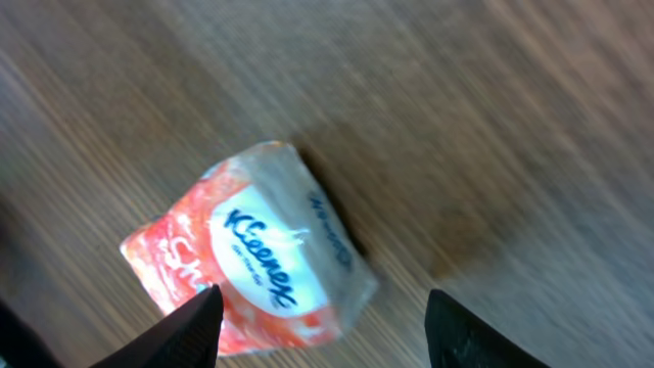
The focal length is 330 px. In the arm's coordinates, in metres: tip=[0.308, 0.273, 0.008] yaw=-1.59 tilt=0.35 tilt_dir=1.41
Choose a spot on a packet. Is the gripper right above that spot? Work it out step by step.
Packet: pixel (248, 236)
Going straight down, the gripper lands at: (323, 304)
Offset right in the picture: about -0.017 m
Offset up in the picture: about 0.024 m
Picture right, in the arm's axes = (cos(yaw), sin(yaw)) = (cos(-1.59), sin(-1.59)) = (-0.019, -1.000)
Picture up, in the arm's axes = (-sin(yaw), cos(yaw)) = (1.000, -0.019)
Move = offset right * picture right + offset up * picture up = -0.017 * (-0.019, -1.000) + 0.024 * (1.000, -0.019) = (0.024, 0.017) m
New position = tip + move = (0.308, 0.273) + (0.024, 0.017) = (0.332, 0.290) m
Length of the move = sqrt(0.024^2 + 0.017^2) = 0.029 m
Lined up (within 0.02 m)? 0.029 >= 0.02, so no
